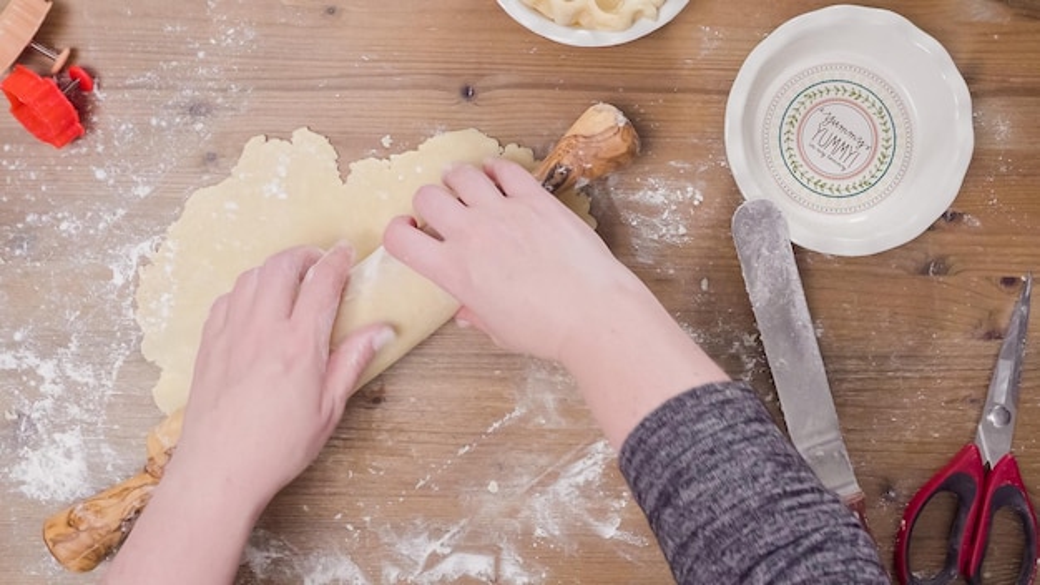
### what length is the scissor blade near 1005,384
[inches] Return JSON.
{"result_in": 4.4}

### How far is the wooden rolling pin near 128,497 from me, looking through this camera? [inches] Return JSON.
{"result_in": 33.4}

